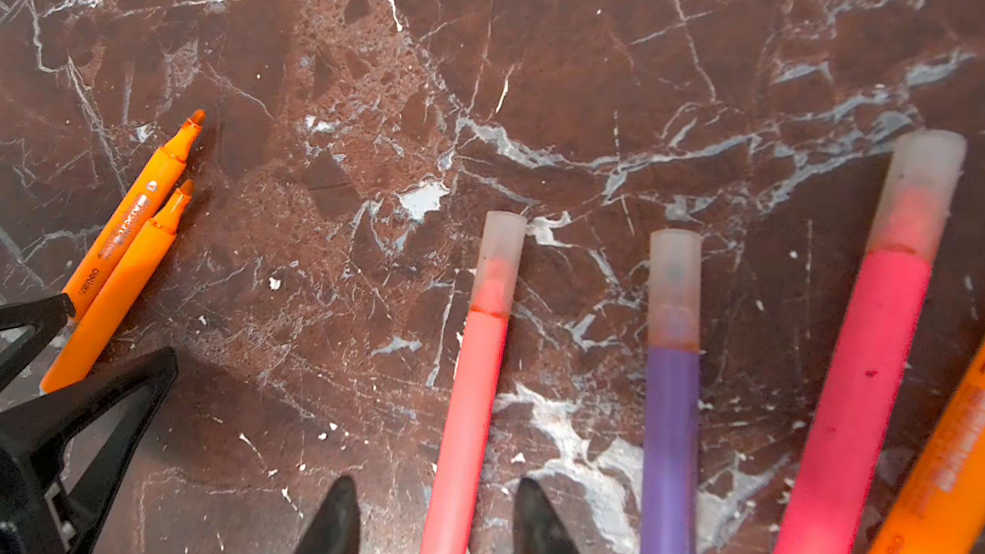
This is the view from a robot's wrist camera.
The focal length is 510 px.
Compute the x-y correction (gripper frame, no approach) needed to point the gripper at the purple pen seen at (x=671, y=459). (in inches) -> To line the gripper up with the purple pen seen at (x=671, y=459) in its own frame, it should move 2.9 in right and 1.8 in down.
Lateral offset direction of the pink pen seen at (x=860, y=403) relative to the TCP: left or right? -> Should be right.
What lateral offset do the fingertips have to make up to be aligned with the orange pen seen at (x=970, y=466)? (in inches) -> About 5.5 in right.
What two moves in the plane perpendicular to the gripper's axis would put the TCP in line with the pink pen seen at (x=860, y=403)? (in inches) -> The in-plane displacement from the gripper axis to the pink pen seen at (x=860, y=403) amounts to 4.7 in right and 0.8 in down.
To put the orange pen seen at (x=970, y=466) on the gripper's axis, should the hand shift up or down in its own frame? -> For pointing at the orange pen seen at (x=970, y=466), the required vertical shift in the gripper's frame is down.
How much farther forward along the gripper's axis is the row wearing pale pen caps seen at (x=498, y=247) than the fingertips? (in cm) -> The row wearing pale pen caps seen at (x=498, y=247) is 10.0 cm ahead.
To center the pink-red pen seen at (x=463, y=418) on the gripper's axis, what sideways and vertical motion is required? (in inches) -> The sideways and vertical offset from the gripper's axis to the pink-red pen seen at (x=463, y=418) is 0.6 in right and 2.1 in down.
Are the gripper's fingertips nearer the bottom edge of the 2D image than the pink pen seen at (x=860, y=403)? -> Yes.
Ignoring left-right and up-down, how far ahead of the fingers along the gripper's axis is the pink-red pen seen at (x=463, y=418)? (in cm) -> Around 6.7 cm to go.
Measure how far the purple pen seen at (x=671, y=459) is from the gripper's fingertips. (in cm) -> Distance is 9.7 cm.
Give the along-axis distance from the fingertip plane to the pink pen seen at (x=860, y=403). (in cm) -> About 4.0 cm.
